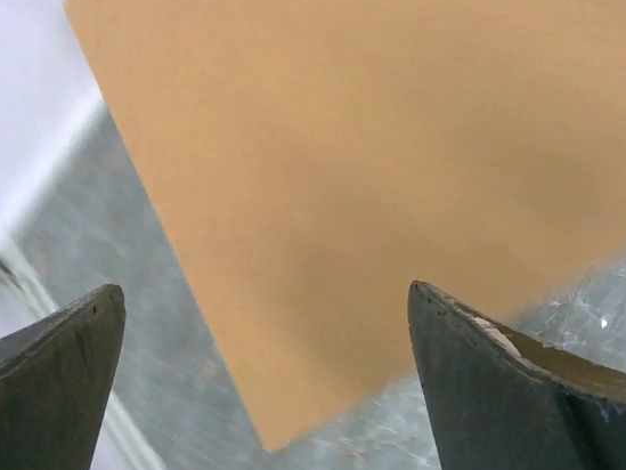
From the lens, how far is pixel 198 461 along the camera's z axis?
466mm

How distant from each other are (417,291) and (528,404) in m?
0.061

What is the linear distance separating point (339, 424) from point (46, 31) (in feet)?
1.647

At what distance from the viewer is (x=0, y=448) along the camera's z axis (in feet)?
0.250

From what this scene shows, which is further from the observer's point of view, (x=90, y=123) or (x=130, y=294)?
(x=90, y=123)

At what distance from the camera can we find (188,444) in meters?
0.473

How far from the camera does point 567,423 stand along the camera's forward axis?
74mm

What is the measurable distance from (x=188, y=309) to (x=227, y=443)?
0.437 ft

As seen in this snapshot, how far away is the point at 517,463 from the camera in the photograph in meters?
0.088

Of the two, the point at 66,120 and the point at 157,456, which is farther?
the point at 66,120

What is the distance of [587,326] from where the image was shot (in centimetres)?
37.1

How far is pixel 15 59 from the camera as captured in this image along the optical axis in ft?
1.656

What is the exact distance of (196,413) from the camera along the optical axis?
1.556 feet

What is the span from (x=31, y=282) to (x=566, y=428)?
64.5 cm

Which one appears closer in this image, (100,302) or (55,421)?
(55,421)

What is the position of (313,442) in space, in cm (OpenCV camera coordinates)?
(-0.1, 18.0, 43.0)

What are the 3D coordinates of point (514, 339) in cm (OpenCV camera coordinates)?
(4.0, 2.1, 10.3)

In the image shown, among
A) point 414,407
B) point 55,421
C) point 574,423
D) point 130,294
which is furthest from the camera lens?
point 130,294

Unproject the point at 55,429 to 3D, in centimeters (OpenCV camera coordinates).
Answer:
(-5.3, 4.0, 9.6)

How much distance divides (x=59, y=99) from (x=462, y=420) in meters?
0.607

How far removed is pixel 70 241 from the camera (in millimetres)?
571

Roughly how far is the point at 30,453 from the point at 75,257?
529mm

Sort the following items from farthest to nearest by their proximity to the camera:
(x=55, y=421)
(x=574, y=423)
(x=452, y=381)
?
(x=452, y=381)
(x=55, y=421)
(x=574, y=423)
